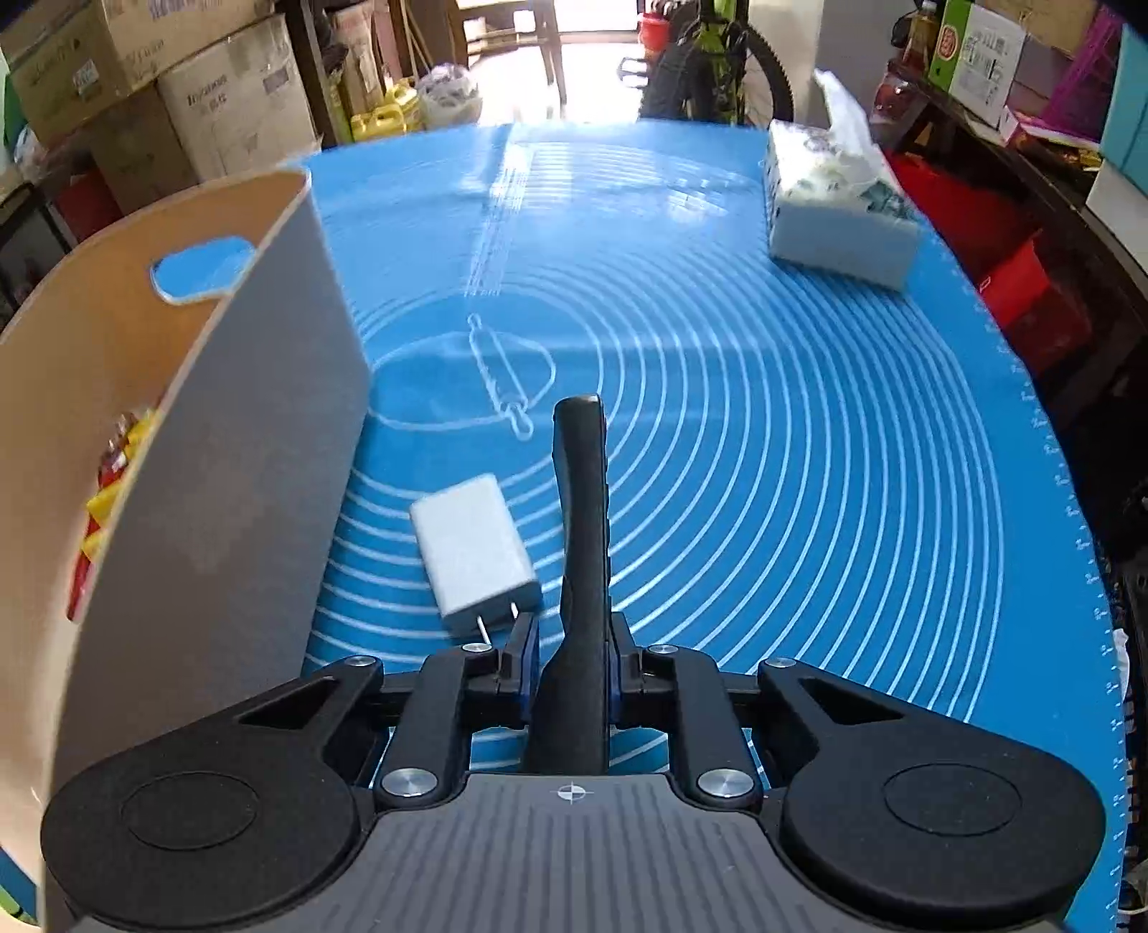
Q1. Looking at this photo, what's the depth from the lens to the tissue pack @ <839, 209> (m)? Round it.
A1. I'd say 0.24 m.

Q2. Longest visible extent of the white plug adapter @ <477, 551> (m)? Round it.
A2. It's about 0.05 m long.

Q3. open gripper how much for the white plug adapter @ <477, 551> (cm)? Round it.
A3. roughly 3 cm

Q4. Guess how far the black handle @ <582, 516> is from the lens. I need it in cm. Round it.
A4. I'd say 15 cm.

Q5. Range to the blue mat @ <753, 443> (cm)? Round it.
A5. Close to 22 cm.

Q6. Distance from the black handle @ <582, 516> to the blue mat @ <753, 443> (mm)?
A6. I'd say 109 mm.

